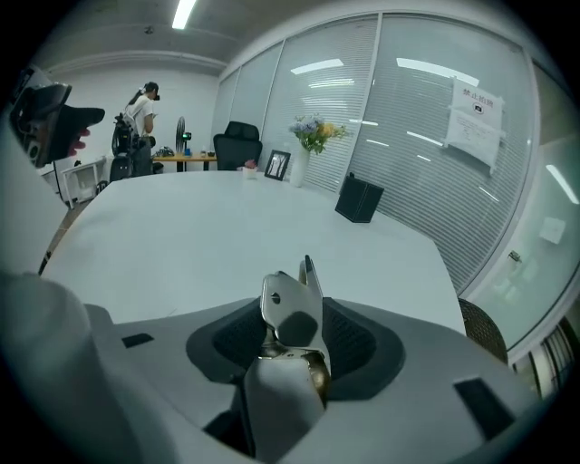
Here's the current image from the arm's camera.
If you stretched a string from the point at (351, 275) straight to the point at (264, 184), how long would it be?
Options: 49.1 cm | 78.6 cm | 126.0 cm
49.1 cm
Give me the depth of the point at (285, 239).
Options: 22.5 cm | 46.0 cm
22.5 cm
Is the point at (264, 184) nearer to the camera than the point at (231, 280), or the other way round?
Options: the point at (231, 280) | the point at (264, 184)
the point at (231, 280)
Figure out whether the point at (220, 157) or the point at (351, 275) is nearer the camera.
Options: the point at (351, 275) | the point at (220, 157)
the point at (351, 275)
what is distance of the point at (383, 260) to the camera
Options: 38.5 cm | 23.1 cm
23.1 cm
